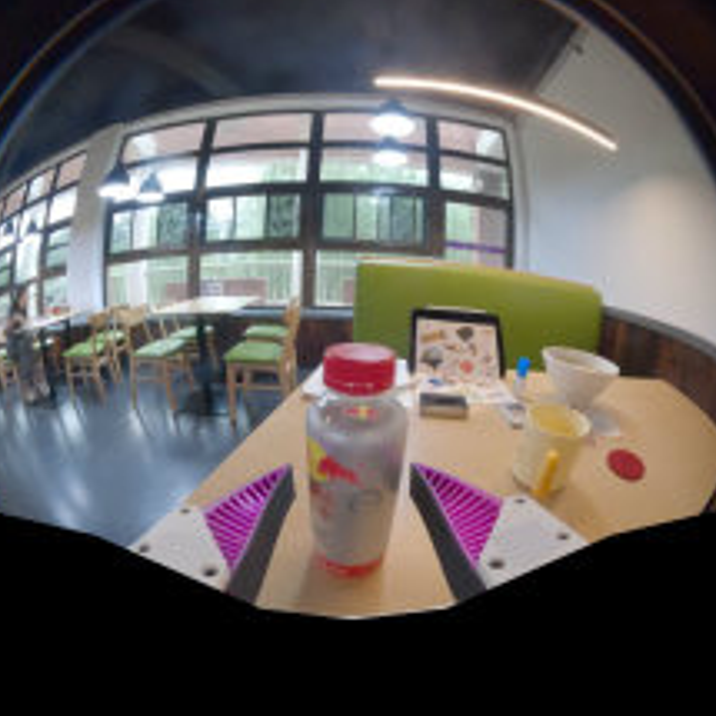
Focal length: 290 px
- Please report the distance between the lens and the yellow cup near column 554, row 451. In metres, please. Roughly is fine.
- Approx. 0.26 metres.
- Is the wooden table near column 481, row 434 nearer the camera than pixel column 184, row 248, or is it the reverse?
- The wooden table near column 481, row 434.
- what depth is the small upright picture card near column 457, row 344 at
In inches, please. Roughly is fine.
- Approx. 29 inches.
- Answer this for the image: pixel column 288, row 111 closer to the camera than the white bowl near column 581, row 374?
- No.
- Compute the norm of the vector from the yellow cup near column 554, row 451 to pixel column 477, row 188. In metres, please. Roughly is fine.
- Approx. 3.32 metres.
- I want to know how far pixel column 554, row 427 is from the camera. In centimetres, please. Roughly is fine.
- Approx. 33 centimetres.
